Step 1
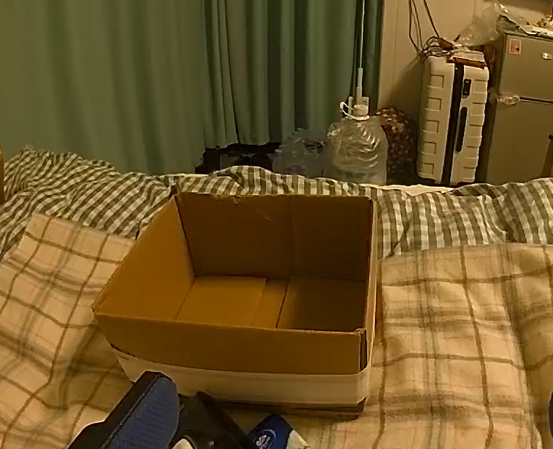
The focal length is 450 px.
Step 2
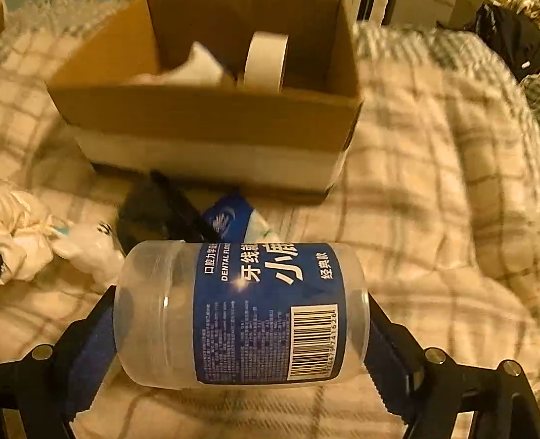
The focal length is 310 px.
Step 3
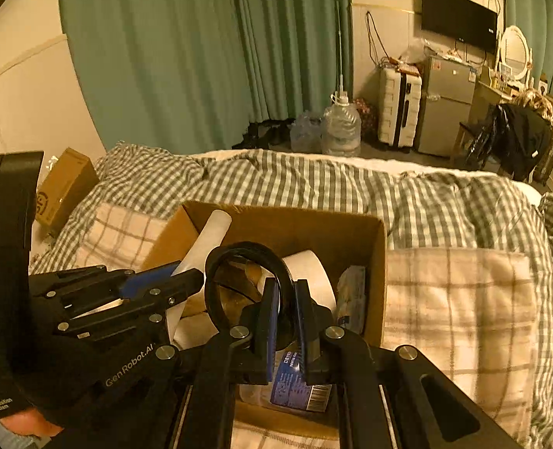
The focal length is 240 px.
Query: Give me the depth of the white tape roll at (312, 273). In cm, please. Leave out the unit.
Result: 20.9
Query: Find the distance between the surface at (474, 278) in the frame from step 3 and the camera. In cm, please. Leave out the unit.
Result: 20.6
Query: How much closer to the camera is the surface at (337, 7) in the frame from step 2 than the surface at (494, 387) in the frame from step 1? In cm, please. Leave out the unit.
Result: 8.4
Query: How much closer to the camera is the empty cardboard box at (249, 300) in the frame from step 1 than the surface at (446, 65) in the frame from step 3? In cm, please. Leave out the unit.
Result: 56.4
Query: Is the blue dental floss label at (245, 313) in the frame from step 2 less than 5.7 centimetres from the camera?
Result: no
